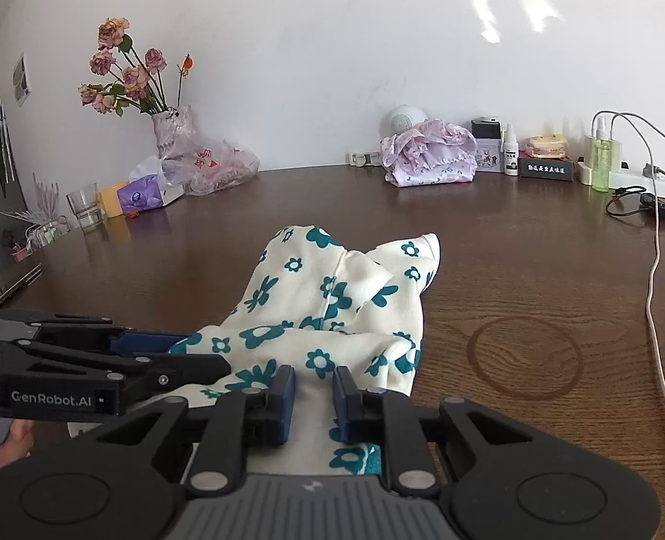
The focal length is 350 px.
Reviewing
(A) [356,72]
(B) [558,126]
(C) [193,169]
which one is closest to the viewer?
(B) [558,126]

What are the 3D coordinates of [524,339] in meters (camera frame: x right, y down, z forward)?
(0.127, 0.044, 0.206)

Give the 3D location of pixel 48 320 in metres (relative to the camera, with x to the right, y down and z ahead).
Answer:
(-0.175, 0.028, 0.167)

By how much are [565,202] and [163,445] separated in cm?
54.7

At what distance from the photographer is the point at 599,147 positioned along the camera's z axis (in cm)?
45.2

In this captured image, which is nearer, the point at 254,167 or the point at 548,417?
the point at 548,417

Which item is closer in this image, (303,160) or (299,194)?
(299,194)

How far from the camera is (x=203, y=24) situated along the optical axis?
801 millimetres

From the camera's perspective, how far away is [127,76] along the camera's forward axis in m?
0.756

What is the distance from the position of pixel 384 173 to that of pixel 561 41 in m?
0.487

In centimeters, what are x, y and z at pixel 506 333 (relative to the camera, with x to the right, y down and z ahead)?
(11.7, 4.1, 21.6)

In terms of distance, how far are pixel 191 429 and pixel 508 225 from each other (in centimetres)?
39.8

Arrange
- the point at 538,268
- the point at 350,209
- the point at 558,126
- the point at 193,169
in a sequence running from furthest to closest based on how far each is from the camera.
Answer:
1. the point at 193,169
2. the point at 558,126
3. the point at 350,209
4. the point at 538,268

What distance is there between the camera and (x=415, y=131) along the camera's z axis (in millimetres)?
553

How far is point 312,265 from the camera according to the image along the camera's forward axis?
22.2cm

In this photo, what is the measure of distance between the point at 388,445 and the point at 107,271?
0.506 meters

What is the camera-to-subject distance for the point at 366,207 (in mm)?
498

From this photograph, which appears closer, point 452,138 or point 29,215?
point 452,138

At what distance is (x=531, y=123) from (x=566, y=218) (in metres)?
0.343

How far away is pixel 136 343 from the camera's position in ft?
0.618

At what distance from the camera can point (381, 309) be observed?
0.648 feet

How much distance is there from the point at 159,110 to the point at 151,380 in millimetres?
1010

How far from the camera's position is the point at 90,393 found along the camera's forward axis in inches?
4.26
